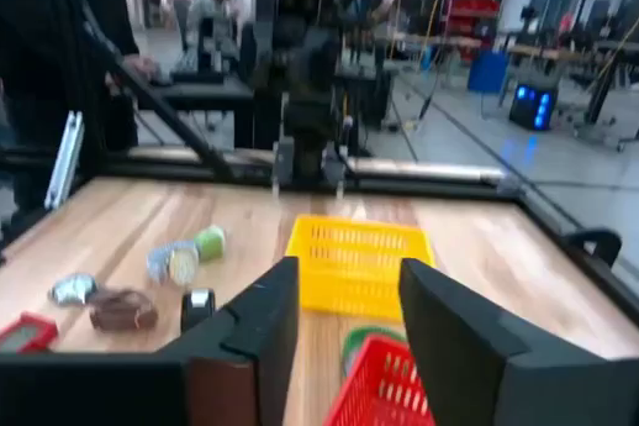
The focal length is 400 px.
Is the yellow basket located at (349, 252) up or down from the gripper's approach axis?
down

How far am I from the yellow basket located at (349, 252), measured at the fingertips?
approximately 384 mm

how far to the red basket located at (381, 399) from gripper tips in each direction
right 45 mm, down 198 mm, forward 144 mm

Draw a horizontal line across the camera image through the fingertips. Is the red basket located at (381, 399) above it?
no

